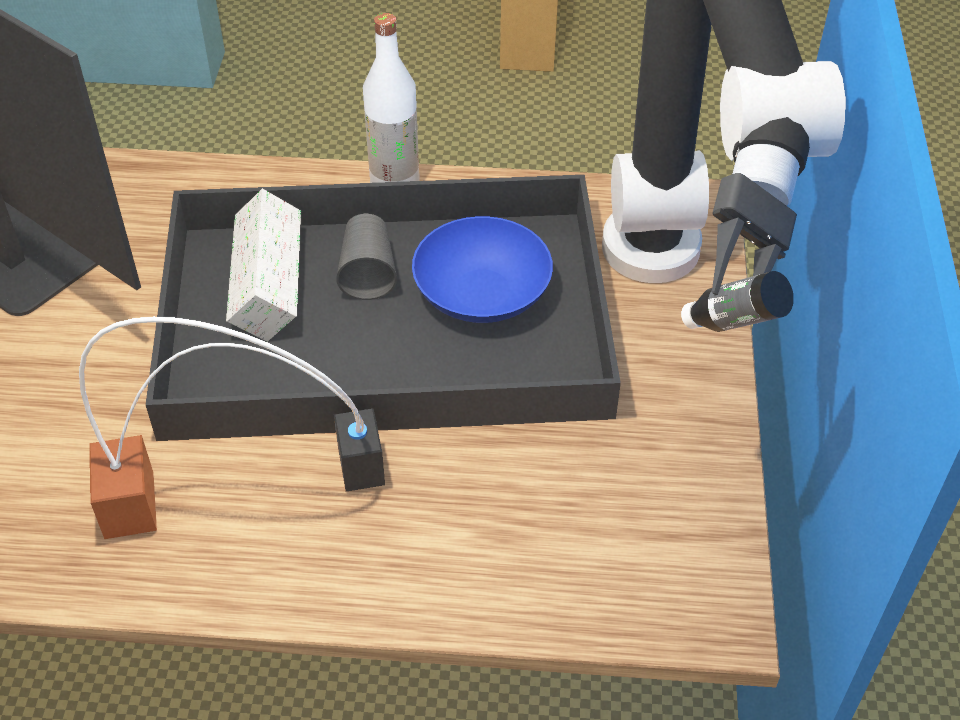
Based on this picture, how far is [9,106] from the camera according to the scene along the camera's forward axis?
1.619m

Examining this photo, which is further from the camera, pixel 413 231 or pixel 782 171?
pixel 413 231

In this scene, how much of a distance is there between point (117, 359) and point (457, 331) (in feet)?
1.531

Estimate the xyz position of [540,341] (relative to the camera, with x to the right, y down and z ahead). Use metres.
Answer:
(0.084, -0.026, 1.817)

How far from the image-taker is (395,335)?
5.982ft

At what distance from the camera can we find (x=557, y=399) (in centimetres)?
169.2

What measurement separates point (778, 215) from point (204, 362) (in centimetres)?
79.1

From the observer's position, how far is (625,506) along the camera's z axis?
164.2 cm

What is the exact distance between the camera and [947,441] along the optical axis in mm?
1176

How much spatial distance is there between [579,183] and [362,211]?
1.062 feet

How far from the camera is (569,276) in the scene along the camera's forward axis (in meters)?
1.899

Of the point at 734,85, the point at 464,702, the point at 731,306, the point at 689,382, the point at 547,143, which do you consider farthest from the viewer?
the point at 547,143

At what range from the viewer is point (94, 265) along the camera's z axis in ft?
6.253

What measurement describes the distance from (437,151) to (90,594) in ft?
5.969

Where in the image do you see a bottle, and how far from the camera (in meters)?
[390,110], 1.875 meters

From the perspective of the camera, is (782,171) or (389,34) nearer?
(782,171)

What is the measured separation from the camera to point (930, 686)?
7.388 ft

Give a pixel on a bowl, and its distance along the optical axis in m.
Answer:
(482, 269), 1.902 m

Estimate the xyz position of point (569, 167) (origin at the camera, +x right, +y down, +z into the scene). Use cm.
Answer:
(21.3, -45.8, 312.5)
